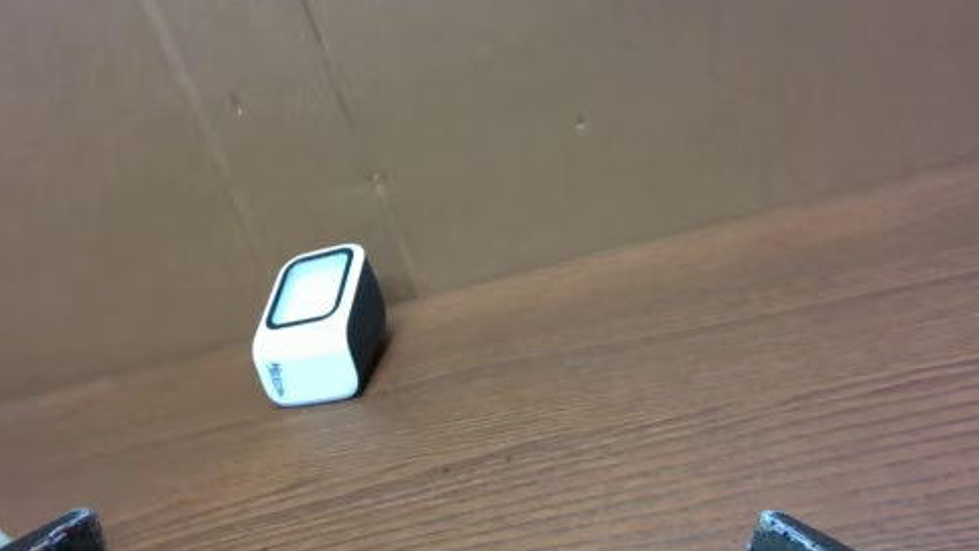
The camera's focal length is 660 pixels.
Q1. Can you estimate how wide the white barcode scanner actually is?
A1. About 116 mm across.

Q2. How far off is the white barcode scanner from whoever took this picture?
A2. Roughly 515 mm from the viewpoint.

